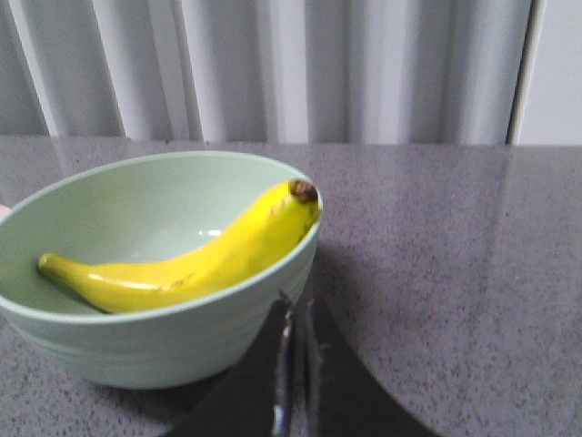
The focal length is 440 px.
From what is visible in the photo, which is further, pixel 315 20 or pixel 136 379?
pixel 315 20

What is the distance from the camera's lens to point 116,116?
701 mm

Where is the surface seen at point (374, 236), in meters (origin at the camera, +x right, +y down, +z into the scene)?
(0.074, 0.025, 0.413)

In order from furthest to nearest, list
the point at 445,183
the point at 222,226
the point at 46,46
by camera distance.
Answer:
the point at 46,46
the point at 445,183
the point at 222,226

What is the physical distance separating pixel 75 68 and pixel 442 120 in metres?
0.54

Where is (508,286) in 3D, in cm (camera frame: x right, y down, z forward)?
(16.3, 5.9, 34.1)

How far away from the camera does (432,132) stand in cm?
63.0

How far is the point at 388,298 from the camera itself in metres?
0.34

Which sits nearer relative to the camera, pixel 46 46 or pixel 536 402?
pixel 536 402

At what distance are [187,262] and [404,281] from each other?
169 mm

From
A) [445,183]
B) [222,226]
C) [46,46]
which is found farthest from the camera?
[46,46]

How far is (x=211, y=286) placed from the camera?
266 mm

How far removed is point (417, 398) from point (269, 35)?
0.49 m

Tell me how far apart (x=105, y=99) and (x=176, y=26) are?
0.561ft

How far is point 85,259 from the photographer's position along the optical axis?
1.041 ft

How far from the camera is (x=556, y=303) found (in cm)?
32.2

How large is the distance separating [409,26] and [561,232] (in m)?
0.31

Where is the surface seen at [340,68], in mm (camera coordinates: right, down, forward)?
(62, -190, 606)

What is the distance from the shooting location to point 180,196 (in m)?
0.36

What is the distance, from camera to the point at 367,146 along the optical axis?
626 millimetres

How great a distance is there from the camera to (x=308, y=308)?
0.11 meters

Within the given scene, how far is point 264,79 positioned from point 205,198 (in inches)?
12.79

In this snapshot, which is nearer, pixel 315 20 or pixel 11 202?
pixel 11 202
